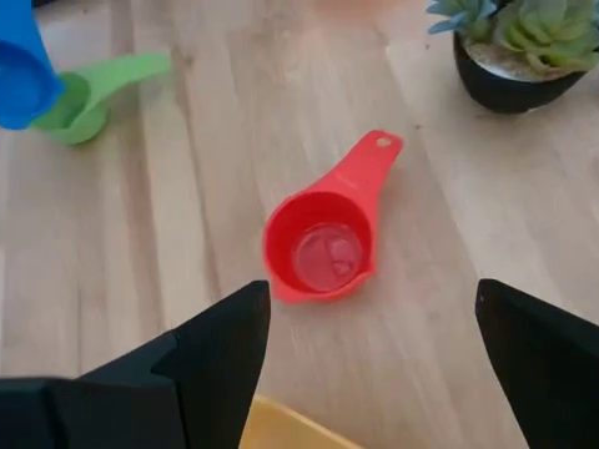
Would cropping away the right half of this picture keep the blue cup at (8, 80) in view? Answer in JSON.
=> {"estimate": "yes"}
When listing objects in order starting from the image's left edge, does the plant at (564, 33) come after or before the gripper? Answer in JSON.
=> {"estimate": "after"}
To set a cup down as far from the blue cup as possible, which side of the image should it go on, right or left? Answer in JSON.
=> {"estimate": "right"}
